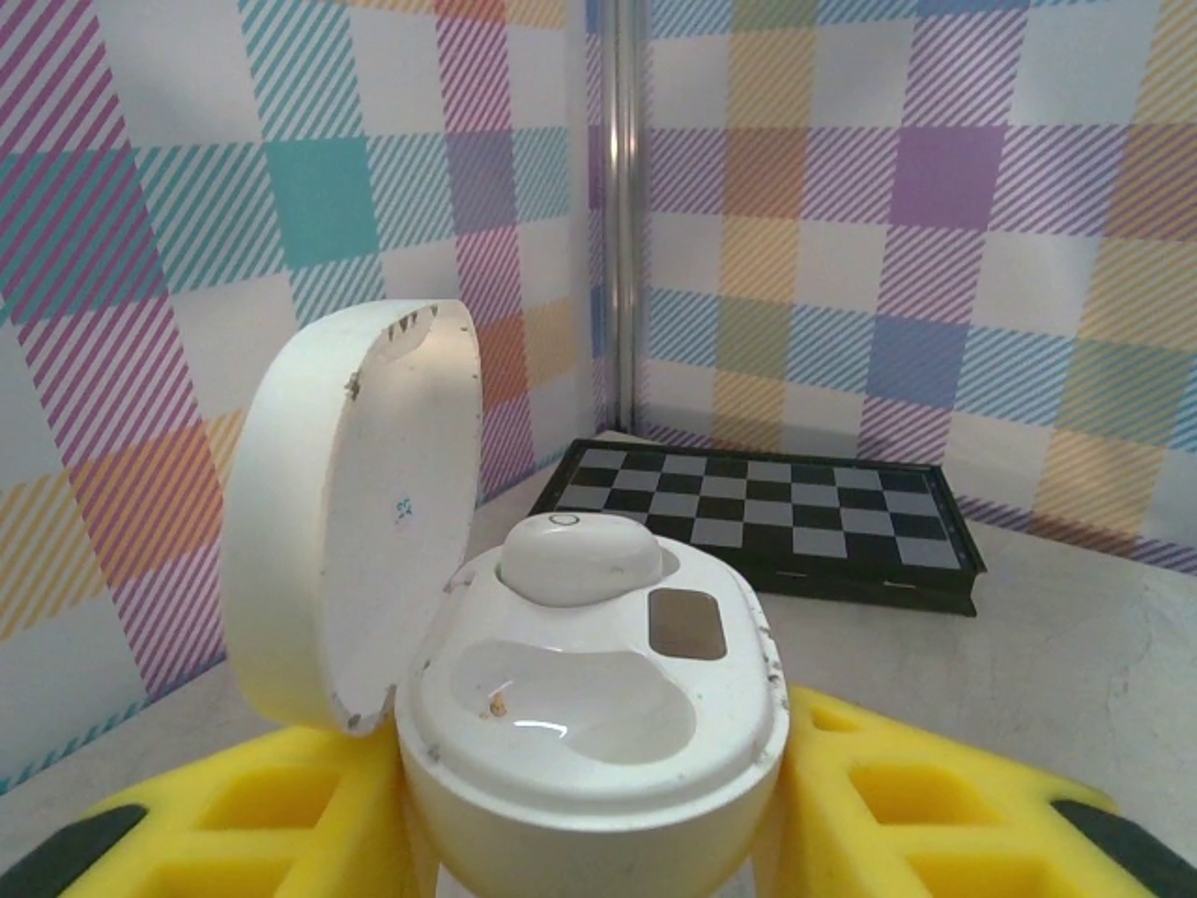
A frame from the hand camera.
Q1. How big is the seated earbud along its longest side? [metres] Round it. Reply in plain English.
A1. Somewhere around 0.02 m.

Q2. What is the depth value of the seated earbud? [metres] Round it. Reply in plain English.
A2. Depth: 0.09 m.

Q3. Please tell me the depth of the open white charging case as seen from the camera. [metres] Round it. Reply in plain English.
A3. It's roughly 0.06 m from the lens.

